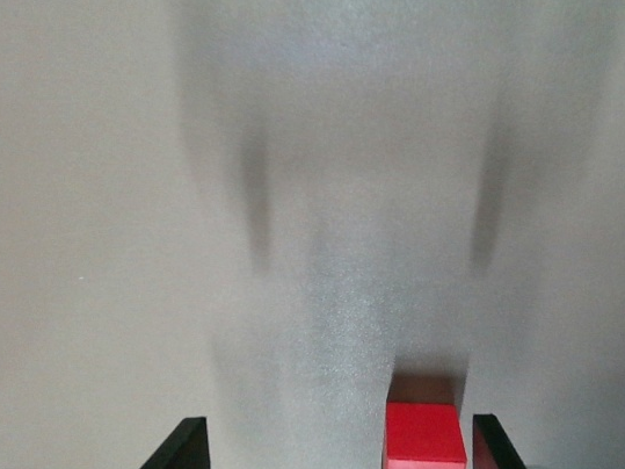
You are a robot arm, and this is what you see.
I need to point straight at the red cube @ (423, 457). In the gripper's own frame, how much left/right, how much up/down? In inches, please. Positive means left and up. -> [-1.4, -1.2]
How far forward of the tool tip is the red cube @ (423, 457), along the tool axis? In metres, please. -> 0.028
